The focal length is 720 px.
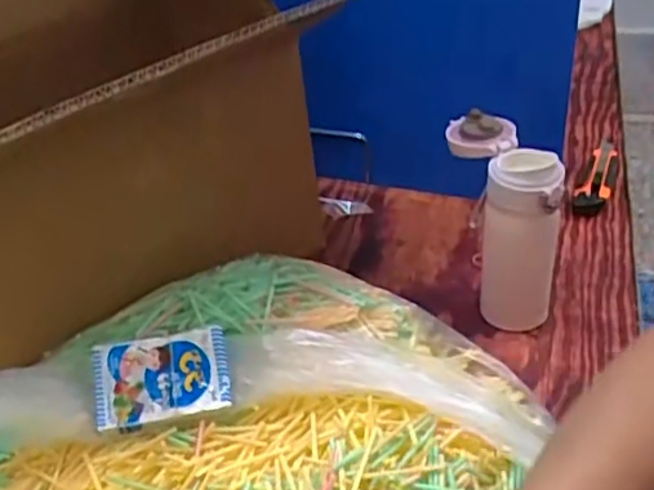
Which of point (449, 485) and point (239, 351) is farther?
point (239, 351)

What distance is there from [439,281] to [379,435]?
0.969ft

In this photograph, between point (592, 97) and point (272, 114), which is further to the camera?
point (592, 97)

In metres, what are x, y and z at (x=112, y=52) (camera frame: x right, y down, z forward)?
(-0.267, -0.240, 0.895)

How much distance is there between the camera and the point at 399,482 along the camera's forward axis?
0.501 meters

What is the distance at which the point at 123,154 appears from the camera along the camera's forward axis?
716mm

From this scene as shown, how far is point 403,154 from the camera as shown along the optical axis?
38.95 inches

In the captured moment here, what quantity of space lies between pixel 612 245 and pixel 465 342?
1.038ft

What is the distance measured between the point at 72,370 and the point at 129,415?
0.063m

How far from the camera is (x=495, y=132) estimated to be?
2.207 feet

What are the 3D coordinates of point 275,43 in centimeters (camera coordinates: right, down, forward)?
(-4.3, -16.8, 59.9)

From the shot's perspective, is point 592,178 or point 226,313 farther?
point 592,178

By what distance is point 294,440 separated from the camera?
0.564 metres

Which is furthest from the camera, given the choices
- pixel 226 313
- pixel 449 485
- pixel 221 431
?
pixel 226 313

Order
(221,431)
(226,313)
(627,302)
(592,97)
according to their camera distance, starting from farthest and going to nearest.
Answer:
1. (592,97)
2. (627,302)
3. (226,313)
4. (221,431)

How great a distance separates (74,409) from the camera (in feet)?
1.849

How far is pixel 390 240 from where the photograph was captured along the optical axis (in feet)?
2.915

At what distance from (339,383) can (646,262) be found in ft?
4.645

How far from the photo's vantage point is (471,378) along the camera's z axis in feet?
1.872

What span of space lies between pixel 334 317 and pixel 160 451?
0.178m

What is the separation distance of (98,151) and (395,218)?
379 millimetres

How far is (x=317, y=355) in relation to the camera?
568 mm

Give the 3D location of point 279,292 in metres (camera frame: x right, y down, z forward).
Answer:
(-0.043, 0.043, 0.650)
